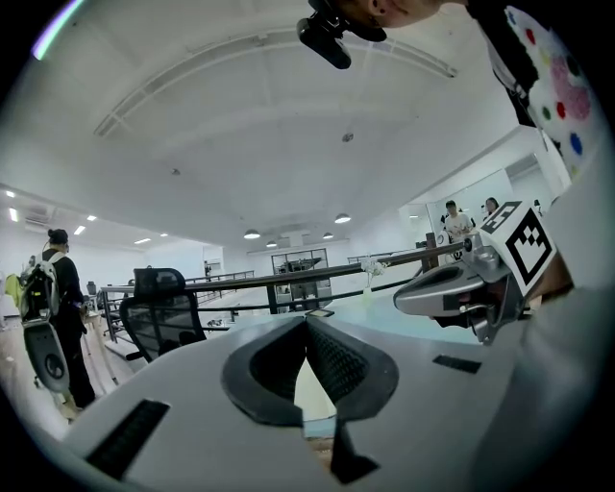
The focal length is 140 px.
Of pixel (x=333, y=122) and pixel (x=394, y=259), the shallower in depth is pixel (x=394, y=259).
The segment joining pixel (x=425, y=301) and pixel (x=333, y=122) has a length of 287 centimetres.
Pixel (x=423, y=258) lies at roughly 106 centimetres from the camera.
Of pixel (x=337, y=138) and pixel (x=371, y=116), the more remote from the camera is pixel (x=337, y=138).
